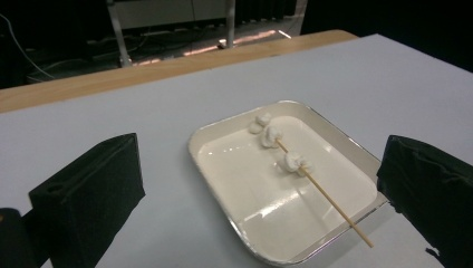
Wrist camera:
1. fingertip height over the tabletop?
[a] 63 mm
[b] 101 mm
[b]
